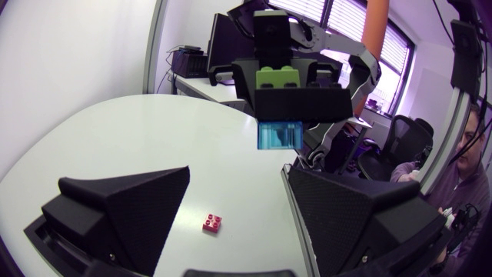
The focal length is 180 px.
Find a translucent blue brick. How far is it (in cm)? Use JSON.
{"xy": [279, 134], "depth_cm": 10.6}
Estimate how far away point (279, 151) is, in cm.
66.1
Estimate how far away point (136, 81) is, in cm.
107.0
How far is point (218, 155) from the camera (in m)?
0.553
